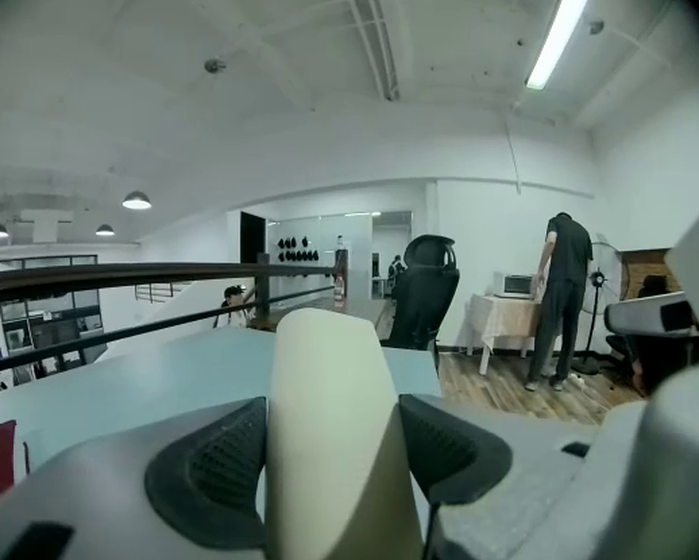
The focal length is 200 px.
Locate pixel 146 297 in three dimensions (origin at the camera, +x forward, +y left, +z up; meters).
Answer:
(4.069, 5.610, -0.370)

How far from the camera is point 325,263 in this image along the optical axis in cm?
447.5

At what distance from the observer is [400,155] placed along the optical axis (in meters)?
2.29

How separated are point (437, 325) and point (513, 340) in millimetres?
1859

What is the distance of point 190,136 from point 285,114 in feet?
5.22

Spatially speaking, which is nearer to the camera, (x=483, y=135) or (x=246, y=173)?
(x=483, y=135)

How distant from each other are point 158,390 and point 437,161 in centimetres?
289.8

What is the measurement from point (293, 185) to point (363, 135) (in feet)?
3.73

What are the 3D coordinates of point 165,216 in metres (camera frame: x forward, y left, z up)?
(3.257, 3.833, 1.446)

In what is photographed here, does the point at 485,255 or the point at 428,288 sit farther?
the point at 485,255

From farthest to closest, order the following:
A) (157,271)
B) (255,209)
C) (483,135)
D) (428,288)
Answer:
(255,209) → (483,135) → (428,288) → (157,271)

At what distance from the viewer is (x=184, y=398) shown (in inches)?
10.16

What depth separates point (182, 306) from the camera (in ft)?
5.77

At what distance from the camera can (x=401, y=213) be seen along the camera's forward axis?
4204 mm

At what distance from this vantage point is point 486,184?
211.1 cm

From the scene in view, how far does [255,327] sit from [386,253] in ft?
13.34

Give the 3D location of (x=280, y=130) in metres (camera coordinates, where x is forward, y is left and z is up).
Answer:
(2.596, 0.982, 2.271)

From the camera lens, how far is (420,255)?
90.6 centimetres

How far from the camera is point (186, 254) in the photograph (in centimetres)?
349.1

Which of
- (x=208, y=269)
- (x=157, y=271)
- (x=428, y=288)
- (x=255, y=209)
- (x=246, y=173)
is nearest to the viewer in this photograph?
(x=157, y=271)

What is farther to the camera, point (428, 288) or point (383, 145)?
point (383, 145)

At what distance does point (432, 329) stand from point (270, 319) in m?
0.84

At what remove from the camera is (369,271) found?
170.59 inches
